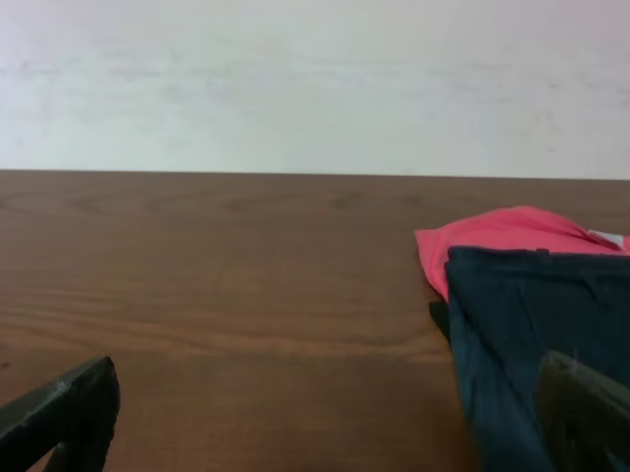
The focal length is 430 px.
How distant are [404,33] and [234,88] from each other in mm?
220

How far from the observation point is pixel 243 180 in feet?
1.943

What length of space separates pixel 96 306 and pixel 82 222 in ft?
0.546

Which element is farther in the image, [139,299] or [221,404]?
[139,299]

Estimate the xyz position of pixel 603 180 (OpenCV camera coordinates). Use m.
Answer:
(0.408, -0.079, 0.590)

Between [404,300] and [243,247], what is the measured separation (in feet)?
0.580

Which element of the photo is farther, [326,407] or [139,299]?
[139,299]

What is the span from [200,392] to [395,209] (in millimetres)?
320

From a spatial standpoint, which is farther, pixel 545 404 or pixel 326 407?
pixel 326 407

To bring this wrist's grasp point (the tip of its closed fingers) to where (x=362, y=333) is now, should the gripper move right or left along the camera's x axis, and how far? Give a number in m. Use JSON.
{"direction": "right", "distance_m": 0.037}

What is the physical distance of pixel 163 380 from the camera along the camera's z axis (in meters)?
0.302

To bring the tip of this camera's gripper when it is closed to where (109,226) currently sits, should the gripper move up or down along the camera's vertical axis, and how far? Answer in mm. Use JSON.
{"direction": "up", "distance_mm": 46}

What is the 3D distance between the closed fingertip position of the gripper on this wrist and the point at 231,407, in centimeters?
21.2

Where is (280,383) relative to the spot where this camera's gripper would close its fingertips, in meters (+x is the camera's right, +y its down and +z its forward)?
(-0.026, 0.069, 0.204)

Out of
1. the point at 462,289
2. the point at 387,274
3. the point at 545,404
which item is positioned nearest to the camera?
the point at 545,404

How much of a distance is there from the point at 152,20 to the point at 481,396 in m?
0.526

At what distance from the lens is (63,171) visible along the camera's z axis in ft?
2.039

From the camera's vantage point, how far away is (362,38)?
0.505m

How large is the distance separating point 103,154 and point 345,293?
424mm

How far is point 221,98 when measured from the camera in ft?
1.796

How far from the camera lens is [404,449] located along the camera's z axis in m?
0.256

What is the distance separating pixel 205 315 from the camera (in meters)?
0.359

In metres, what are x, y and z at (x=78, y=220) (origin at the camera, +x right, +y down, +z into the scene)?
(-0.275, -0.018, 0.497)

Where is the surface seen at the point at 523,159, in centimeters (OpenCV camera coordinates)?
(28.7, -10.6, 58.0)

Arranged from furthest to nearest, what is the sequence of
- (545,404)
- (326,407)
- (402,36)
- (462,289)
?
(402,36)
(462,289)
(326,407)
(545,404)

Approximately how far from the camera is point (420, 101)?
1.777ft

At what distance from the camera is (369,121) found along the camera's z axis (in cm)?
55.5
